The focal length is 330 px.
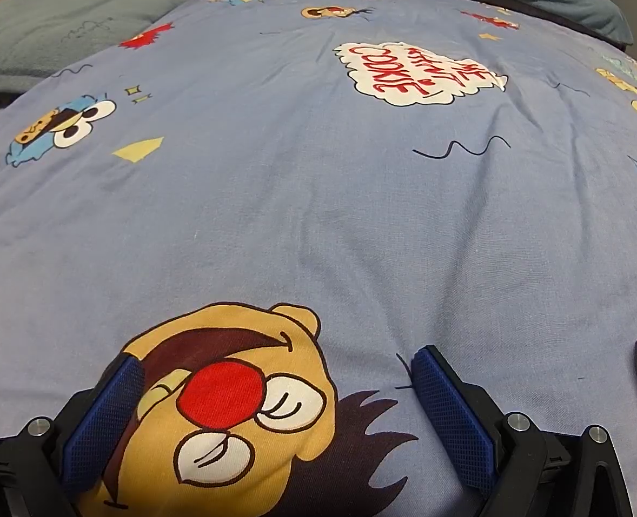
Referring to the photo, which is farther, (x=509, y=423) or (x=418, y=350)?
(x=418, y=350)

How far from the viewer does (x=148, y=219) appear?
13.2 cm

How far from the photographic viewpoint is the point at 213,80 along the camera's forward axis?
22.6 cm

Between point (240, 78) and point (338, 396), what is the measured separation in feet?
0.77

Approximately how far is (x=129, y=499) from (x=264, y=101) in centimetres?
21.4

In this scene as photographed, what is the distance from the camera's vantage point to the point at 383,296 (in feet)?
0.35

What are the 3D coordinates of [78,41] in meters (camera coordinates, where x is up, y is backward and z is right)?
(0.353, -0.339, -0.365)

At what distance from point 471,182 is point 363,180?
2.05 inches

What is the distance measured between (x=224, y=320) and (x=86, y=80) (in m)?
0.36

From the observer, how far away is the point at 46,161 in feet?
0.57

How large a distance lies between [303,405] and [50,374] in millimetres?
91

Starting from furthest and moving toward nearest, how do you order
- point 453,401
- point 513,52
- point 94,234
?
point 513,52, point 94,234, point 453,401

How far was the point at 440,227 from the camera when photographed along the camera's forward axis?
0.411 feet

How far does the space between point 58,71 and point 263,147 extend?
43.2 cm

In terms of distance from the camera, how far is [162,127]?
183 mm

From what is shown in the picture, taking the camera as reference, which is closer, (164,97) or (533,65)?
(164,97)

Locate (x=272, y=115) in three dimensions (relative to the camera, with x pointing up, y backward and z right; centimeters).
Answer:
(8.5, -18.3, -2.6)

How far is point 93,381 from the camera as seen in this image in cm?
8.5

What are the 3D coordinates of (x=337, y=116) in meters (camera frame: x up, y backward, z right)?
(0.081, -0.180, 0.012)

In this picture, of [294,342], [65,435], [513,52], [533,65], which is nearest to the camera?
[65,435]

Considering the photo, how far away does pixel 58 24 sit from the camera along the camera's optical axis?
0.34m

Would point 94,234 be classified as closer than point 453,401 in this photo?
No

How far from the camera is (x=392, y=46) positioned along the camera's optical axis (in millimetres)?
279
